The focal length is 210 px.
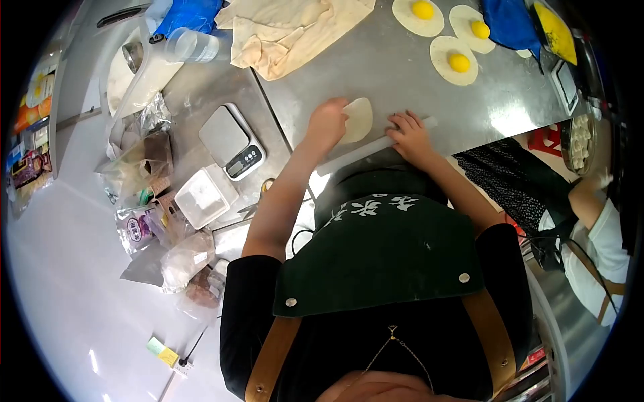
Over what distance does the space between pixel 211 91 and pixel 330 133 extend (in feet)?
1.320

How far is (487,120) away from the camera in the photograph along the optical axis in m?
0.372

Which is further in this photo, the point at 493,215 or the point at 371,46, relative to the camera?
the point at 371,46

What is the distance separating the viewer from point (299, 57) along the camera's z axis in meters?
0.392

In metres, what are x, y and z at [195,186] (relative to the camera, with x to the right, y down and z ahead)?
(-0.438, -0.060, 0.629)

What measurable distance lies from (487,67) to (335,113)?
0.455 m

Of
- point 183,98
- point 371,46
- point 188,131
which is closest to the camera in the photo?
point 371,46

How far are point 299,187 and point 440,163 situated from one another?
29.4 cm

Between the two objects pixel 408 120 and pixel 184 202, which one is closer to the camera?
pixel 408 120

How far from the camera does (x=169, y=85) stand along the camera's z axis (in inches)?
18.16

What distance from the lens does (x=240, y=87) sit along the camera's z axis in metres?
0.455

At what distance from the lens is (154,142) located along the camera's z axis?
1.576 feet

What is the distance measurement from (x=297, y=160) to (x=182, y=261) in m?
0.630

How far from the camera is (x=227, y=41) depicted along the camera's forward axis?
0.380 m

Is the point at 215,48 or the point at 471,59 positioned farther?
the point at 215,48

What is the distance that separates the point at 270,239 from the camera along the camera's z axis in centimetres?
37.8

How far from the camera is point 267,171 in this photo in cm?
55.9

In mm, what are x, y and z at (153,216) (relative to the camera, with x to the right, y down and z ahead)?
(-589, 47, 550)

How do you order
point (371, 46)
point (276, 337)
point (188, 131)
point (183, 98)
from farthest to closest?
point (188, 131) → point (183, 98) → point (371, 46) → point (276, 337)

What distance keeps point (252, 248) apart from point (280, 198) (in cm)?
10.8

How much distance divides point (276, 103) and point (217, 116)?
16.6 centimetres

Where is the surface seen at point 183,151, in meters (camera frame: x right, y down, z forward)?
(-0.480, -0.181, 0.592)

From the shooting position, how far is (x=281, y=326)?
7.54 inches
